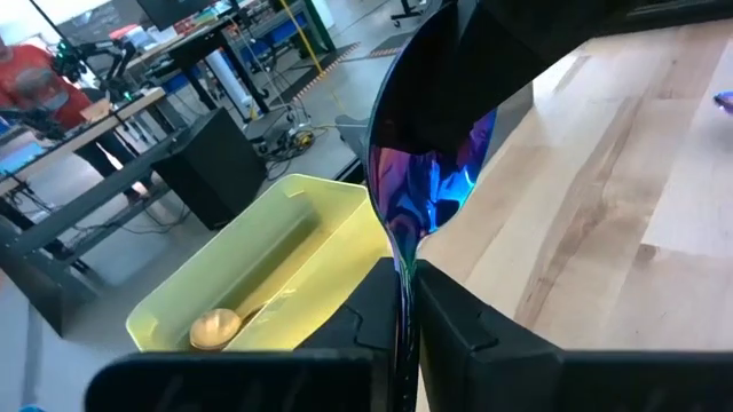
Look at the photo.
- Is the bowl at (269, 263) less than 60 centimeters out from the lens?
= yes
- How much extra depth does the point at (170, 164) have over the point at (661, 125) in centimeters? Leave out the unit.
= 175.6
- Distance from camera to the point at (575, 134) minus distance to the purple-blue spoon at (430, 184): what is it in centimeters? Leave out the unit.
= 22.9
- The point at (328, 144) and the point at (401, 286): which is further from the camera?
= point at (328, 144)
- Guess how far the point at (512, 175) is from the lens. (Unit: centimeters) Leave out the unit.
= 33.1
